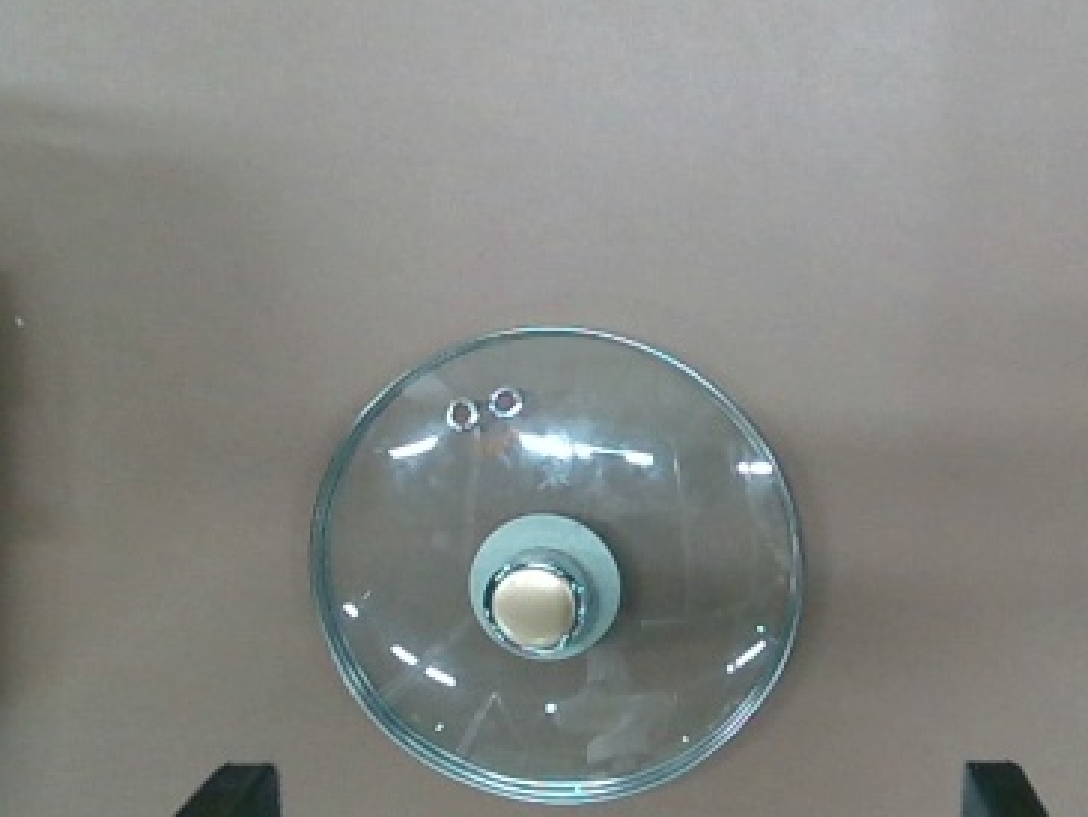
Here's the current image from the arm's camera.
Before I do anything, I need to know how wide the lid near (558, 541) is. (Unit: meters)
0.237 m
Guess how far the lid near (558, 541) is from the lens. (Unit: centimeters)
52.7 cm
